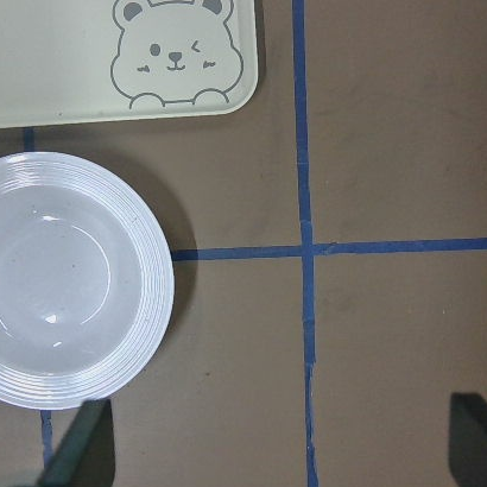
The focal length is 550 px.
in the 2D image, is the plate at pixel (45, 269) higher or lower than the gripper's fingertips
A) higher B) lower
A
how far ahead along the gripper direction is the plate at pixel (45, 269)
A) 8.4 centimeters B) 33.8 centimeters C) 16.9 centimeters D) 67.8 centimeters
B
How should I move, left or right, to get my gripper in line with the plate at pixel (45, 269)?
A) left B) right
A
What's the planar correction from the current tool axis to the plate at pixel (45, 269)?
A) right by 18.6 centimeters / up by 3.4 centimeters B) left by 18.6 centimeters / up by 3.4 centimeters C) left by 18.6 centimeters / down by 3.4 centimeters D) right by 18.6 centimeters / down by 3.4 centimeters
C
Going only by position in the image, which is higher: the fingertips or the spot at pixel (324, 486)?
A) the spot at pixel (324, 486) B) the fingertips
B
